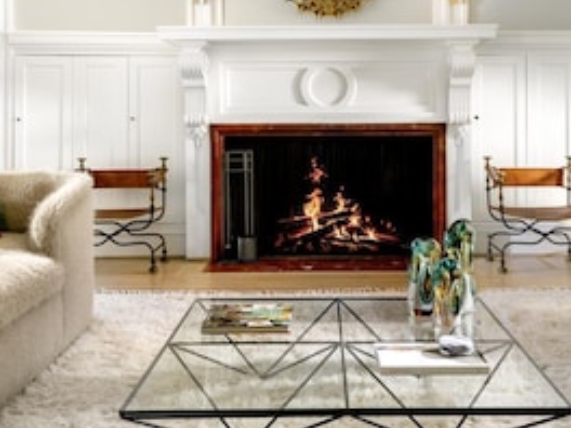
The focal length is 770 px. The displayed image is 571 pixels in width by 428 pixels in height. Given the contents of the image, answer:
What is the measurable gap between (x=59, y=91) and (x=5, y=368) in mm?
2770

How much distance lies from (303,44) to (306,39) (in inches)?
2.8

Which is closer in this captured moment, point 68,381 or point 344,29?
point 68,381

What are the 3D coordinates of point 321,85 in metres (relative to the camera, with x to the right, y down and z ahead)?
(0.22, -0.80, 4.71)

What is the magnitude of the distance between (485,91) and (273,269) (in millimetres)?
1736

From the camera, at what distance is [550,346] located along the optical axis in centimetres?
301

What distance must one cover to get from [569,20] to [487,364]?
3361 millimetres

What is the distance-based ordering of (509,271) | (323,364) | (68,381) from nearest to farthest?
(323,364), (68,381), (509,271)

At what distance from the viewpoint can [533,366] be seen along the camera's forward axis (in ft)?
6.77

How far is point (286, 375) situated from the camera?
82.0 inches

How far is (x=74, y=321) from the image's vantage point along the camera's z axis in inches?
124

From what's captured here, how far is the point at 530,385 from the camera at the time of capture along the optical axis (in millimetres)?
1940

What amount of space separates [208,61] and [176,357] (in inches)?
111

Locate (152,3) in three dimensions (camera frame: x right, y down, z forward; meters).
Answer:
(-0.84, -1.34, 4.84)

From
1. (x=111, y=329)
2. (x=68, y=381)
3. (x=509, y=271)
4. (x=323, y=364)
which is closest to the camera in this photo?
(x=323, y=364)

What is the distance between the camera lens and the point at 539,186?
4.74 metres

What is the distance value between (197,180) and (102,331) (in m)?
1.65

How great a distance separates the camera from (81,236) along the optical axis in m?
3.19

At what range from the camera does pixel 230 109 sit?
4762mm

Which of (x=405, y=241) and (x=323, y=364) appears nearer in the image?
(x=323, y=364)

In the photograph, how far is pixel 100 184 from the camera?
4762 millimetres

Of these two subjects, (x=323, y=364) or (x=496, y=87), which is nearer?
(x=323, y=364)

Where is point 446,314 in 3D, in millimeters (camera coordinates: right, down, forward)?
(478, 292, 2298)
